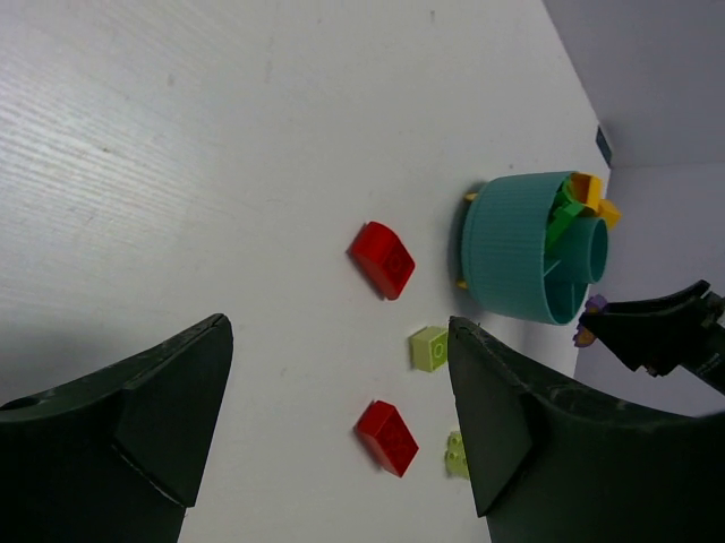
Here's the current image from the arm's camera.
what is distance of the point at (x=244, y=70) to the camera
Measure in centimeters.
26.3 centimeters
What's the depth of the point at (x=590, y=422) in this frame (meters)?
0.061 meters
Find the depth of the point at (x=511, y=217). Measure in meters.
0.394 meters
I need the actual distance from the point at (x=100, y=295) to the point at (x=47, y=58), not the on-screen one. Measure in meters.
0.109 meters
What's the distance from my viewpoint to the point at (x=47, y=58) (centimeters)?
19.4 centimeters
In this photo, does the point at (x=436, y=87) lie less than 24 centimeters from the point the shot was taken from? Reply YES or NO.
NO
